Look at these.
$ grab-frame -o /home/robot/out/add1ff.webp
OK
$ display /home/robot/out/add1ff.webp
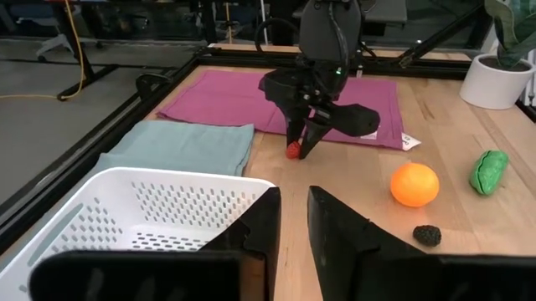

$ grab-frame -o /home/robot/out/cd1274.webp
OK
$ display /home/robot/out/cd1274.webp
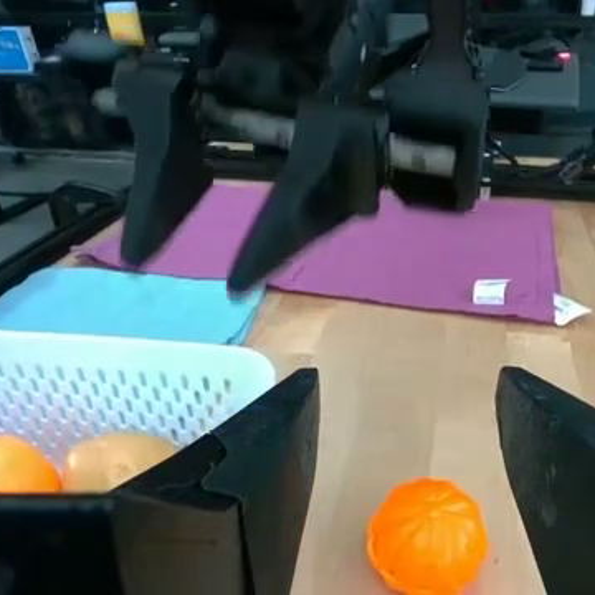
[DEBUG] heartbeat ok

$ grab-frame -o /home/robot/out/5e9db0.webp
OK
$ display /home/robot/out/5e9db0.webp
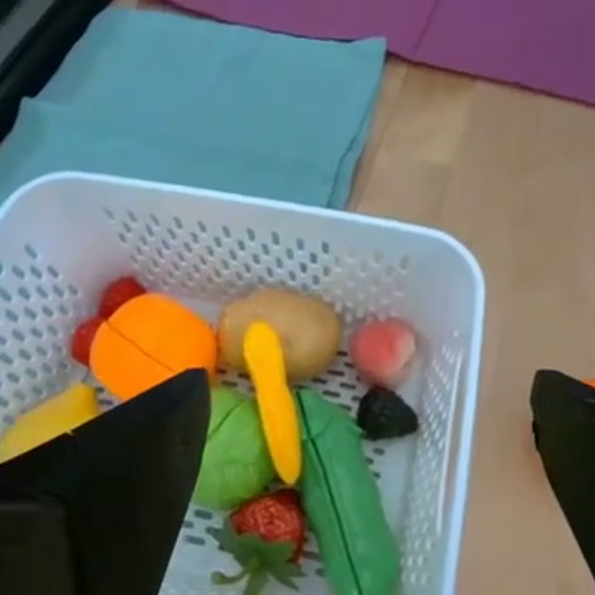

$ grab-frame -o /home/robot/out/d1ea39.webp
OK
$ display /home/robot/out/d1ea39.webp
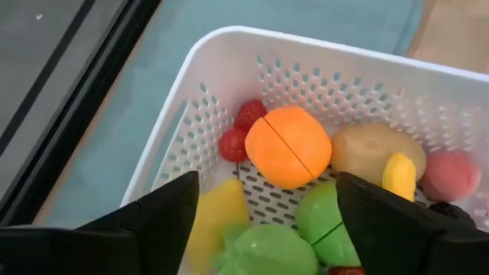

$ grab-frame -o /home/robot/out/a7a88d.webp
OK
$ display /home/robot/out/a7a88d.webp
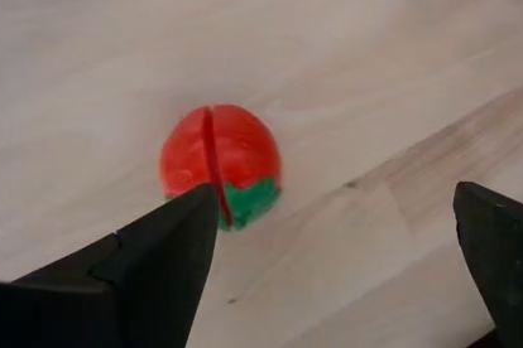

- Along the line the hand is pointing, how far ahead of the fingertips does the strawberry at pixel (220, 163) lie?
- 2.5 cm
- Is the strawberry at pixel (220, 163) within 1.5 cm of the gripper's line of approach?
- Nope
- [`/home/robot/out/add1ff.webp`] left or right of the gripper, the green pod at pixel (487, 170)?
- Right
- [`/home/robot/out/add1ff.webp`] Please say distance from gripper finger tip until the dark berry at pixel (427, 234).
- 25.4 cm
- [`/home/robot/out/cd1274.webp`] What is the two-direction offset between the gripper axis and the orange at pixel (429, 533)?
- Right 1.7 cm, down 11.5 cm
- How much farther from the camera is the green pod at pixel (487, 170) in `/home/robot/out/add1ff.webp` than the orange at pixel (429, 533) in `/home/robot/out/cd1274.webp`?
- 12.7 cm
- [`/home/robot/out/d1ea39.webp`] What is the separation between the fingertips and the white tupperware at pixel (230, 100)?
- 8.4 cm
